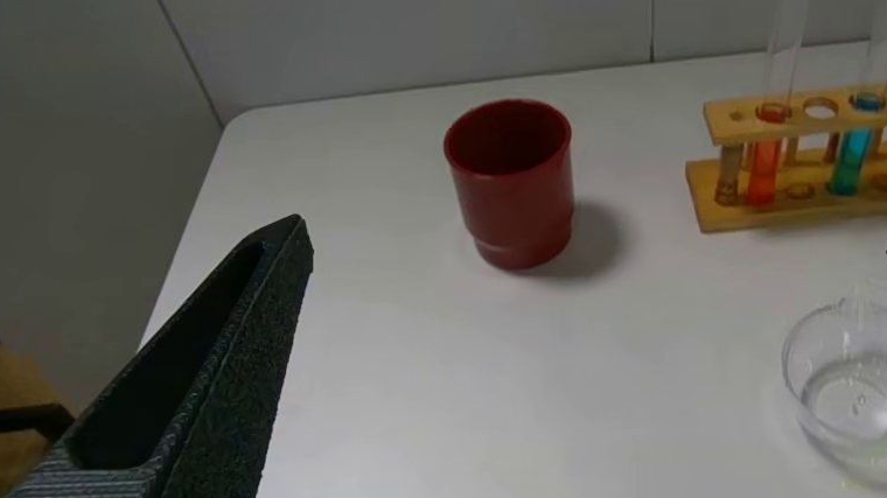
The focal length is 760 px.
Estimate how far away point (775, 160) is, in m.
0.498
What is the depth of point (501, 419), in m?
0.439
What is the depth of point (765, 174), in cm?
50.5
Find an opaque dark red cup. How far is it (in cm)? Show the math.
Position in the image: (508, 138)
Opposite edges: (496, 102), (542, 262)
Size in pixels = √((542 − 496)² + (262 − 102)²) = 166 px
Actual size ≈ 11.1 cm
Distance from the camera = focal length × actual size ÷ size in pixels = 760 × 11.1 ÷ 166 = 50.8 cm
